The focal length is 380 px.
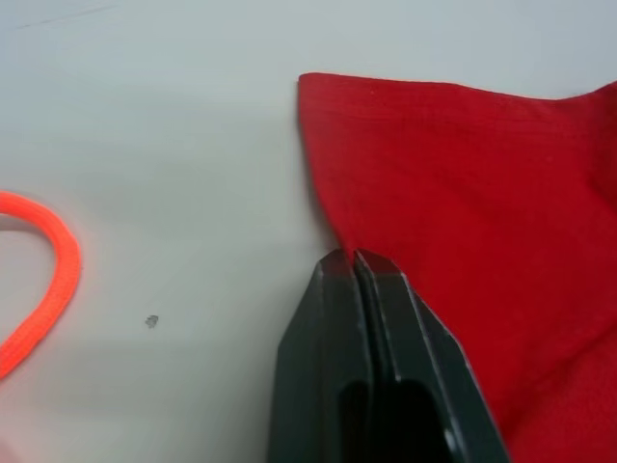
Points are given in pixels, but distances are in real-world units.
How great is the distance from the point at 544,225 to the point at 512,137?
0.105 feet

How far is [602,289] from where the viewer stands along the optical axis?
9.9cm

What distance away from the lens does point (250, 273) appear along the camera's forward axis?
9.9 centimetres

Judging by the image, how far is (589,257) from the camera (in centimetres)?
10.6

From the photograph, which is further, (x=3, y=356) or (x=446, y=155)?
(x=446, y=155)

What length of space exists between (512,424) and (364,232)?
54mm

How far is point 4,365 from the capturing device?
0.082 meters

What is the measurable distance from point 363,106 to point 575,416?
0.099 metres

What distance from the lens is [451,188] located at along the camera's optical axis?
0.112 meters

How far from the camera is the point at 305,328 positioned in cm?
6.6

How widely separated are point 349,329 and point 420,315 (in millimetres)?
14

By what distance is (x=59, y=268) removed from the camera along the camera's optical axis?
0.092 meters

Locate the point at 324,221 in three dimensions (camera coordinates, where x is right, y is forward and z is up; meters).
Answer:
(0.004, 0.107, 0.003)

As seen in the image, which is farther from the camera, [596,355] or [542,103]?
[542,103]

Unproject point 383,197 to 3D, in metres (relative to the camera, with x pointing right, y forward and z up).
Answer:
(0.021, 0.107, 0.009)

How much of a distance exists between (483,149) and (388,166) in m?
0.034

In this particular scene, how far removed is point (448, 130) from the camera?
122 mm

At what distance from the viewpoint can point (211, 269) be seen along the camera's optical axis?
99 millimetres

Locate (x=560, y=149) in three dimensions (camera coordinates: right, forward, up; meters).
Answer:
(0.084, 0.125, 0.027)

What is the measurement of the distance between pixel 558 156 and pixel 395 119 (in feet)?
0.184

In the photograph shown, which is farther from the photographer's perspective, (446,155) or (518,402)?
(446,155)
